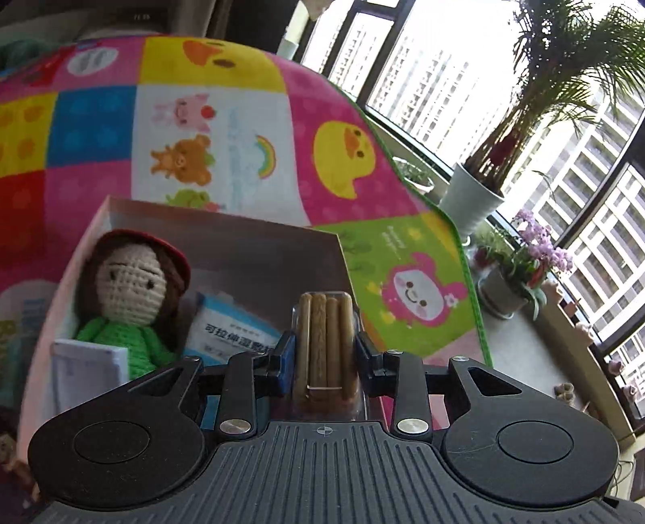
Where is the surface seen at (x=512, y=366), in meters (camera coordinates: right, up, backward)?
(0.902, -0.476, -1.175)

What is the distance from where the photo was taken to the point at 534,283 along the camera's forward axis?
3.996 ft

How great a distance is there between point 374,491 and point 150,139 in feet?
1.106

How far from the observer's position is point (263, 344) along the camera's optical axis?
7.19 inches

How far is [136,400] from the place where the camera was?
0.062 m

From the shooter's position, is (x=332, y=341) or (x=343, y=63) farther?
(x=343, y=63)

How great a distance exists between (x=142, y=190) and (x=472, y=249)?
1669 mm

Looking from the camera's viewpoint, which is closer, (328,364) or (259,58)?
(328,364)

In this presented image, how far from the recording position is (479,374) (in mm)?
79

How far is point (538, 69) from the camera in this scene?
974 mm

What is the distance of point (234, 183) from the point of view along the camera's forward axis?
31.7 cm

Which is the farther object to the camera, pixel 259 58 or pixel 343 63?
pixel 343 63

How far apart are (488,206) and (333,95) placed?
1.202 m

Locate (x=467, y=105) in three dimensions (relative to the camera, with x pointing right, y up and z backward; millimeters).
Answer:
(1020, 1139, -1730)

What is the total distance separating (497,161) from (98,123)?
5.079 feet

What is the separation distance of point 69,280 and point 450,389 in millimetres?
202

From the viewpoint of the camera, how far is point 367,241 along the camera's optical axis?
377 mm

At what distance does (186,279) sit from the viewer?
0.195m

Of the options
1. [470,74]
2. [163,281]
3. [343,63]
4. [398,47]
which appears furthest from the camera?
[343,63]

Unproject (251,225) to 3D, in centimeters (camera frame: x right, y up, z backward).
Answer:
(-5.6, 3.2, -23.0)

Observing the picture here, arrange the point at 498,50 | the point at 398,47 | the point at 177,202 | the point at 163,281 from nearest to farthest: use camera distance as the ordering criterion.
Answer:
the point at 163,281, the point at 177,202, the point at 498,50, the point at 398,47

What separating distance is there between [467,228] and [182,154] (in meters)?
1.503

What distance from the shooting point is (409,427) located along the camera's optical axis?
0.060 meters
